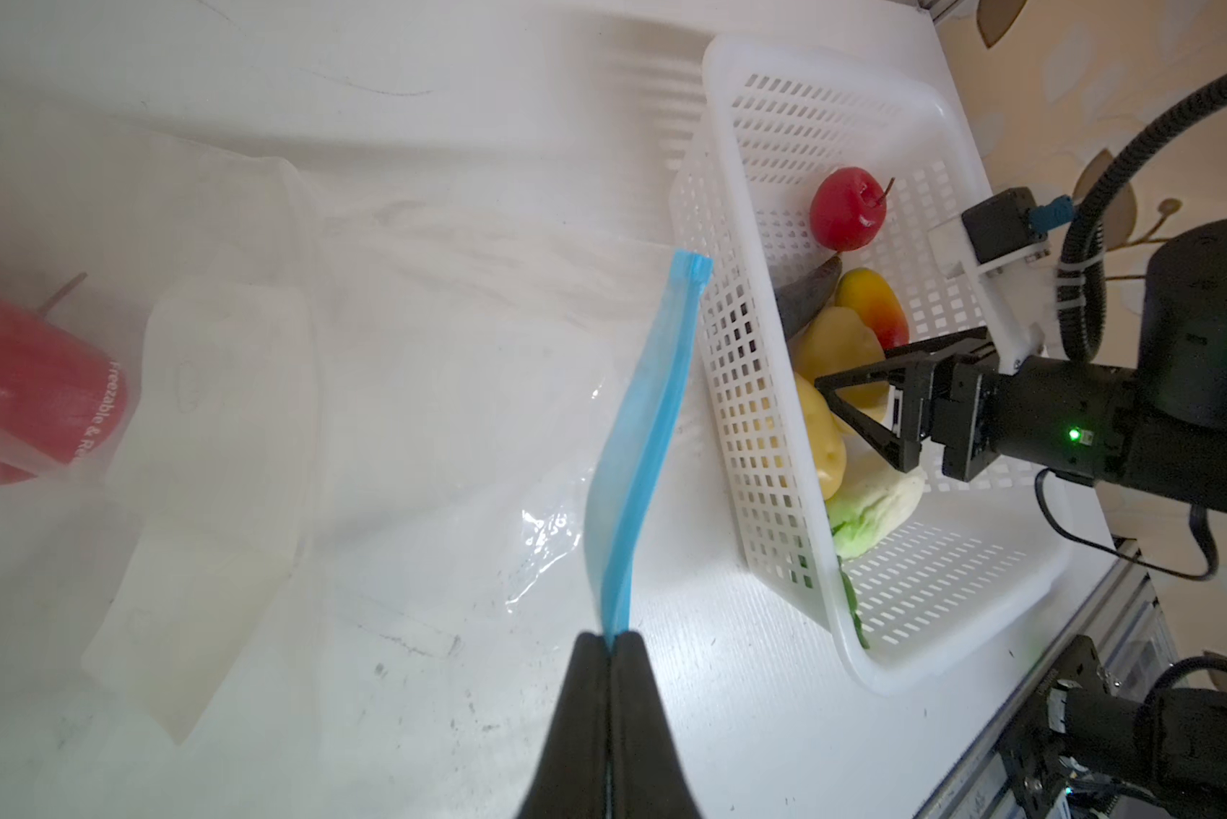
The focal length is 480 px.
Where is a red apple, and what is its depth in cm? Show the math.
Position in the image: (850, 199)
Endpoints: (815, 193), (880, 226)
Size in pixels = sqrt((880 - 815)^2 + (226 - 193)^2) = 73 px
Actual size ≈ 5.8 cm
Distance = focal length * actual size / size in pixels = 480 * 5.8 / 73 = 38.1 cm
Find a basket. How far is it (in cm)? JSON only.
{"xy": [807, 112], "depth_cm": 34.5}
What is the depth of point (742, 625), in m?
0.329
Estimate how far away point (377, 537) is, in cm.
24.3
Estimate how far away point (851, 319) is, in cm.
36.0
